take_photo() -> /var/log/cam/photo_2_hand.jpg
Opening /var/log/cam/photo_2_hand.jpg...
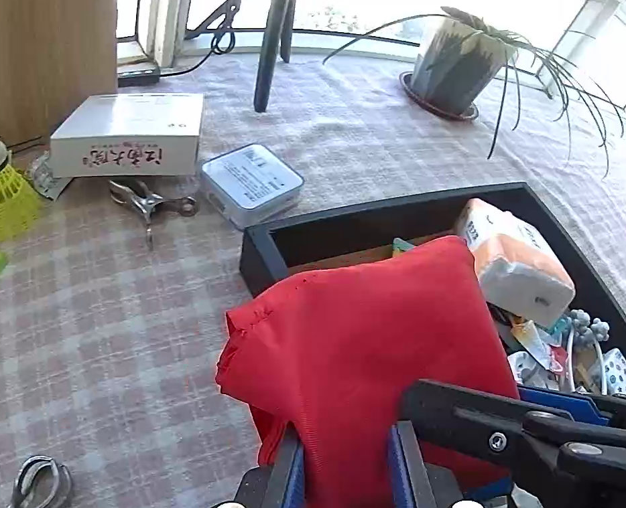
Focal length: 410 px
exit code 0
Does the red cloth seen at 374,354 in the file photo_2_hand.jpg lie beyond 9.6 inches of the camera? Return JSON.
{"value": false}
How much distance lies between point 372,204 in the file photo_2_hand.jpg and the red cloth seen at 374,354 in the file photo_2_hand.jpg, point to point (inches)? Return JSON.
{"value_in": 8.1}
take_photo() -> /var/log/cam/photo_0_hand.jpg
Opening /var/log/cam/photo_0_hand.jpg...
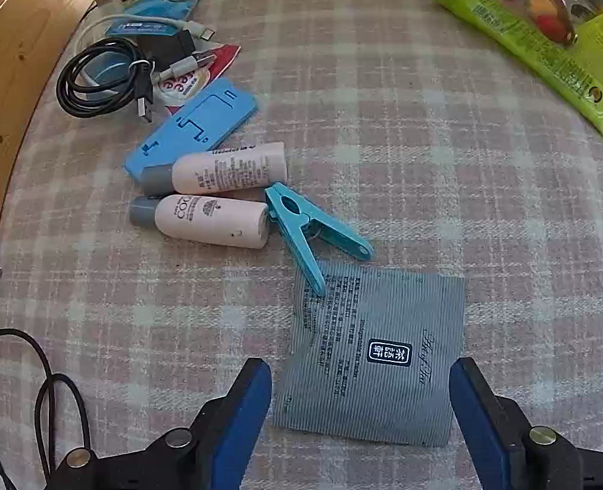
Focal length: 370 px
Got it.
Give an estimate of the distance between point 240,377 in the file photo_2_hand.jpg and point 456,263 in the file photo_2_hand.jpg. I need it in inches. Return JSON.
{"value_in": 3.4}
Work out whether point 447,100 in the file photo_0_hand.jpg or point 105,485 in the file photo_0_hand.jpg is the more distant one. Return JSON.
{"value": "point 447,100 in the file photo_0_hand.jpg"}
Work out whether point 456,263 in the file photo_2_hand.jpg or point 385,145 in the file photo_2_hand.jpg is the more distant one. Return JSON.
{"value": "point 385,145 in the file photo_2_hand.jpg"}
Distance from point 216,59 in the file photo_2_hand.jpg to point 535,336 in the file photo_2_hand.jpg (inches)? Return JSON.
{"value_in": 19.6}
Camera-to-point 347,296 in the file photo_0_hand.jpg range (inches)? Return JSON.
{"value_in": 6.0}
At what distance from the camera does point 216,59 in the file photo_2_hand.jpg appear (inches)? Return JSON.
{"value_in": 19.9}
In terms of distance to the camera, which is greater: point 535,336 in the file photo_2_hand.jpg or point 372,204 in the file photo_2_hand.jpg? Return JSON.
{"value": "point 372,204 in the file photo_2_hand.jpg"}
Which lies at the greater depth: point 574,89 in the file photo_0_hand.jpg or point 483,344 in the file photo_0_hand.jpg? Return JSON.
{"value": "point 574,89 in the file photo_0_hand.jpg"}
